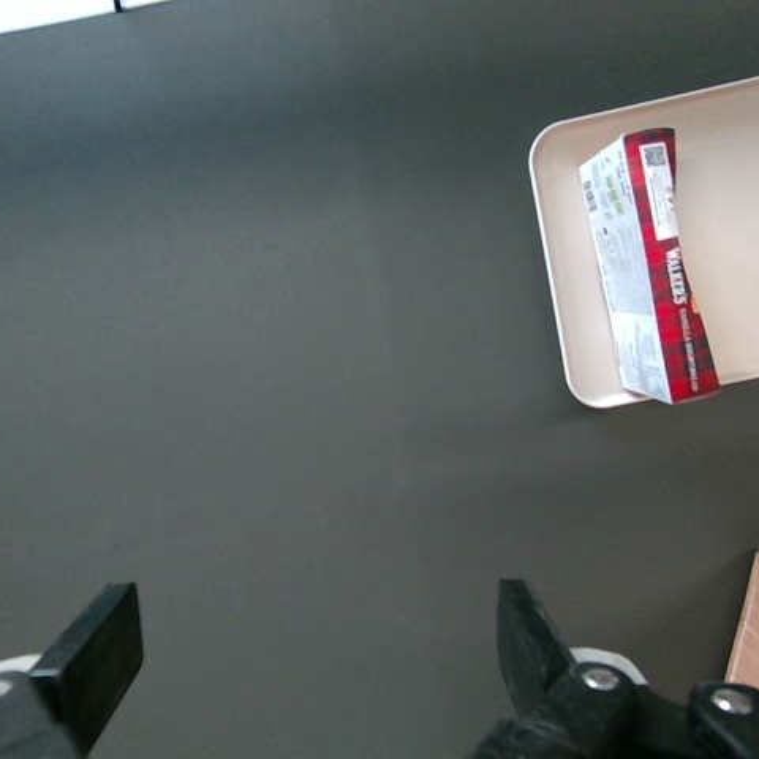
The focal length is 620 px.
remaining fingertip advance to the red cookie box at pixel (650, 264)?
325 mm
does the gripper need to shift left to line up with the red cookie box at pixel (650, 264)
No
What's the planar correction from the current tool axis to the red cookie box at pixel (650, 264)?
239 mm right and 94 mm up
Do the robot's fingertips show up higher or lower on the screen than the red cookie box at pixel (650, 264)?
Lower
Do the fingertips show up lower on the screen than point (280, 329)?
Yes
